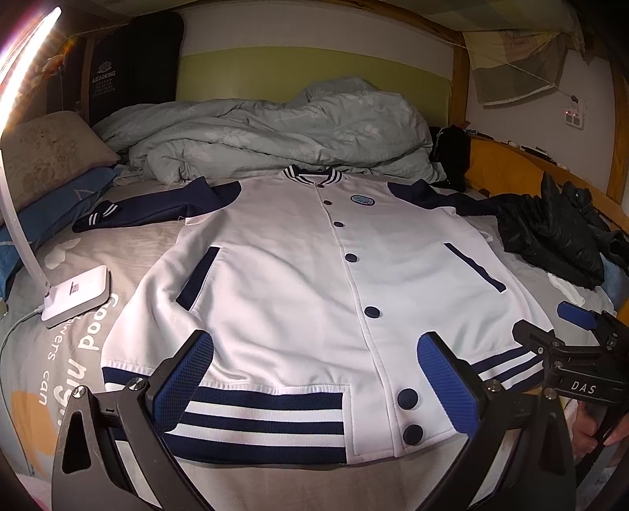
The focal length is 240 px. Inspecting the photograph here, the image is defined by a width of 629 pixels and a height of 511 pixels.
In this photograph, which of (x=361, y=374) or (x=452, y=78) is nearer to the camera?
(x=361, y=374)

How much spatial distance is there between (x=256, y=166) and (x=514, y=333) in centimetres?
71.7

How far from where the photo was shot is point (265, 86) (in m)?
0.85

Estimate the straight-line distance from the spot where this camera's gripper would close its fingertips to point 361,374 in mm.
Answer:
84

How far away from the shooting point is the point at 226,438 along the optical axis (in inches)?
5.06

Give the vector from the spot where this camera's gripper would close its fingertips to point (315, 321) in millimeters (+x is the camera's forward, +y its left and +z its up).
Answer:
(109, -3, -25)

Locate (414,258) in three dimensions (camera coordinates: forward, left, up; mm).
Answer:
(347, -155, 5)

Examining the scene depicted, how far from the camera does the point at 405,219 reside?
1.571 ft

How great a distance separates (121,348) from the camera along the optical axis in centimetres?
14.0

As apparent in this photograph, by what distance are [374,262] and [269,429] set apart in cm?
25.9

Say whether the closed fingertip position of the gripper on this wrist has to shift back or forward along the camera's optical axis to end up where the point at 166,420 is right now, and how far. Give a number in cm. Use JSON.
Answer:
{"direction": "back", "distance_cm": 7.4}

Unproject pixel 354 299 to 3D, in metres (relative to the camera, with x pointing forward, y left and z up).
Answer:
(0.271, -0.047, -0.043)

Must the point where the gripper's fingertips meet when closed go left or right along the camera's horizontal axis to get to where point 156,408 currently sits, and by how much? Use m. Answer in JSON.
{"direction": "left", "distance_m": 0.050}

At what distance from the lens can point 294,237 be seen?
1.290 ft

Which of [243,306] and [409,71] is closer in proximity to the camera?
[243,306]

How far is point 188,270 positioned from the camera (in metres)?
0.27

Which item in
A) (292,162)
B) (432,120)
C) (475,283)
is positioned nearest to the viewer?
(475,283)

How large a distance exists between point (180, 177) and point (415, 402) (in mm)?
782

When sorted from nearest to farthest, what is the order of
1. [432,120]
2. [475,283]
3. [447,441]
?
1. [447,441]
2. [475,283]
3. [432,120]

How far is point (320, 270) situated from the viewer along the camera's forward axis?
317mm

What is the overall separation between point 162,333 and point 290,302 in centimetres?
14.0

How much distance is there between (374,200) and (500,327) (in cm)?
42.4

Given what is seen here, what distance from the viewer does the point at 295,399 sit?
6.28 inches

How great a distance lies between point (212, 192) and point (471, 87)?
147.1 centimetres

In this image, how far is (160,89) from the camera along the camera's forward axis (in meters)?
0.69

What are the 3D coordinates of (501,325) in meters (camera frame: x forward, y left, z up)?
(0.223, -0.232, -0.077)

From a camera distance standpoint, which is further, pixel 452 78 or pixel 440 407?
pixel 452 78
